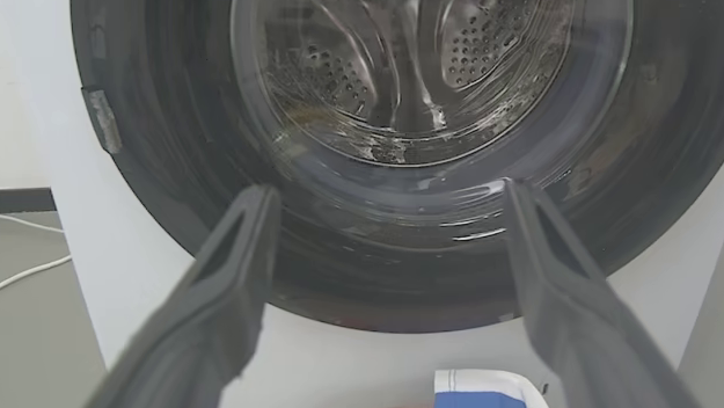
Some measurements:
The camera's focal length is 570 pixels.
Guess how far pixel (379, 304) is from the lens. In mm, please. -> 491 mm
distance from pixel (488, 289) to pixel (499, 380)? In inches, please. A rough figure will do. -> 5 in
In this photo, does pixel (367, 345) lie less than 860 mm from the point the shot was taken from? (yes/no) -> yes
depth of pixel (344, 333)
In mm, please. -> 558 mm
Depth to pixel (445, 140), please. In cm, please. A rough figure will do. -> 50 cm
